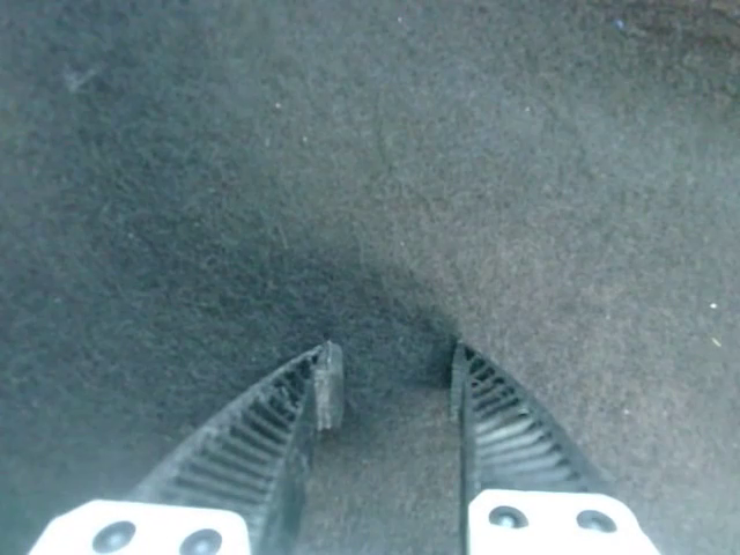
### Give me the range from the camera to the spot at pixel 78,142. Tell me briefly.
Roughly 12.6 centimetres.

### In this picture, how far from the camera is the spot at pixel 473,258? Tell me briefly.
Approximately 12.9 centimetres.

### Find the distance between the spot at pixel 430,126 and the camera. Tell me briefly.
It's 12.7 centimetres away.

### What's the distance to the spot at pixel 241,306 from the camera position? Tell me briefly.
Approximately 12.8 centimetres.

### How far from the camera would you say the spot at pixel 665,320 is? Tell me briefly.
Approximately 13.1 centimetres.

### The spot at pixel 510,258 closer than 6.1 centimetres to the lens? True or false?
false

